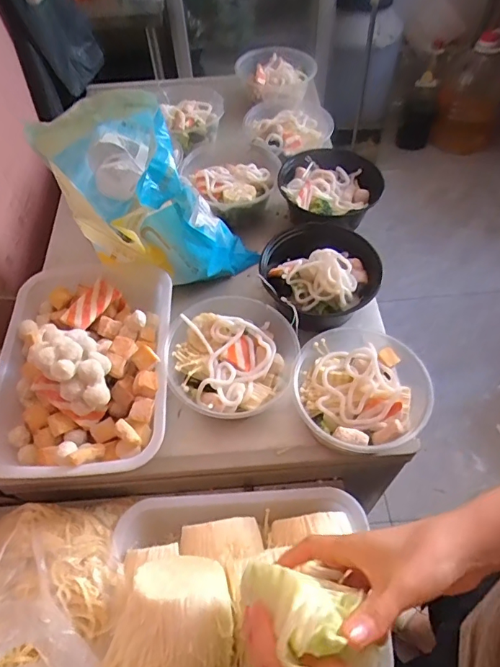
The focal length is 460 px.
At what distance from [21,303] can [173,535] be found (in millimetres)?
369

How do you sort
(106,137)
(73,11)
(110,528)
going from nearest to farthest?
(110,528) → (106,137) → (73,11)

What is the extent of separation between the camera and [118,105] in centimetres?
54.9

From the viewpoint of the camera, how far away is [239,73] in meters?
0.992

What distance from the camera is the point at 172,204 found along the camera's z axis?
0.600m

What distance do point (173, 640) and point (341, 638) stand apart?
0.610 ft

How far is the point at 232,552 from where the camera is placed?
51.1 cm

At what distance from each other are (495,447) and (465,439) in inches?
3.92

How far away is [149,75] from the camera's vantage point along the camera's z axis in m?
1.832

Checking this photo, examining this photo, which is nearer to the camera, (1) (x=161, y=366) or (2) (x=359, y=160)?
(1) (x=161, y=366)

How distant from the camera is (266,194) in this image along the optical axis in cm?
77.0

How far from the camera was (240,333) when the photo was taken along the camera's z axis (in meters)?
0.601

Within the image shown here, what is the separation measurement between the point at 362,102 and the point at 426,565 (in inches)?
107.51

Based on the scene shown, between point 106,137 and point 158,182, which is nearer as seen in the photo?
point 158,182

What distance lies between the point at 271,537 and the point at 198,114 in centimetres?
77.6

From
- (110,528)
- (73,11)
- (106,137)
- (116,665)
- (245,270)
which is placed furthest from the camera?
(73,11)

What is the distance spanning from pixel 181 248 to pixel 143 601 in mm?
426

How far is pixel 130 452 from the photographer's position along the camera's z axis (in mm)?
520

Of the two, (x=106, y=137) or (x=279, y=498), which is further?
(x=106, y=137)

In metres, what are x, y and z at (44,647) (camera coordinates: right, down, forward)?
(-0.179, 0.274, 0.403)

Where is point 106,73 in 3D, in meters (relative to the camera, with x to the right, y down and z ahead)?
(-0.587, -1.061, 1.889)

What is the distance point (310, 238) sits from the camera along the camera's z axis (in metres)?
0.712

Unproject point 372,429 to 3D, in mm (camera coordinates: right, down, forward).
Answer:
(144, 113, 542)
